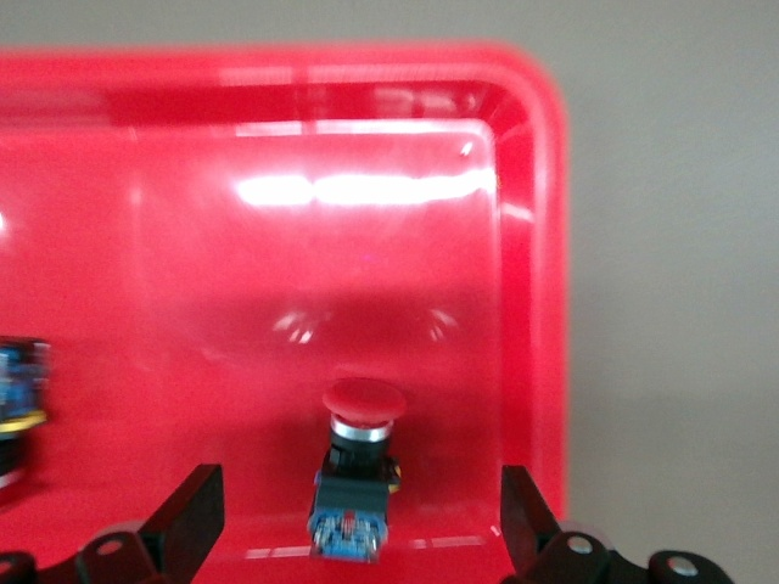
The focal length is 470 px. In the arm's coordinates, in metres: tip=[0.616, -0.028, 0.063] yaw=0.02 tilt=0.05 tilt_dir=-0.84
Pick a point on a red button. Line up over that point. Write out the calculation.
Red button: at (358, 469)
Where the gripper would land: (366, 430)
Gap right in the image ≈ -0.004 m
Gap up in the image ≈ -0.020 m
Image right, in the arm's axes = (cos(yaw), sin(yaw)) = (cos(0.02), sin(0.02)) = (1.000, 0.020)
Image up, in the arm's axes = (-sin(yaw), cos(yaw)) = (-0.020, 1.000)
Move = gap right · image right + gap up · image up = -0.004 · (1.000, 0.020) + (-0.020) · (-0.020, 1.000) = (-0.004, -0.020) m
New position = tip + move = (0.616, -0.028) + (-0.004, -0.020) = (0.612, -0.048) m
Distance to move = √((-0.004)² + (-0.020)²) = 0.02040 m
Lined up already (within 0.02 m)? 0.02040 ≥ 0.02, so no
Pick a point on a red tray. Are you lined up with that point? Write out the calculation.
Red tray: at (244, 304)
Where the gripper would land: (366, 430)
Gap right in the image ≈ -0.058 m
Gap up in the image ≈ 0.052 m
Image right, in the arm's axes = (cos(yaw), sin(yaw)) = (cos(0.02), sin(0.02)) = (1.000, 0.020)
Image up, in the arm's axes = (-sin(yaw), cos(yaw)) = (-0.020, 1.000)
Move = gap right · image right + gap up · image up = -0.058 · (1.000, 0.020) + 0.052 · (-0.020, 1.000) = (-0.059, 0.051) m
New position = tip + move = (0.616, -0.028) + (-0.059, 0.051) = (0.557, 0.023) m
Distance to move = √((-0.059)² + 0.051²) = 0.078 m
Lined up (within 0.02 m)? 0.078 ≥ 0.02, so no
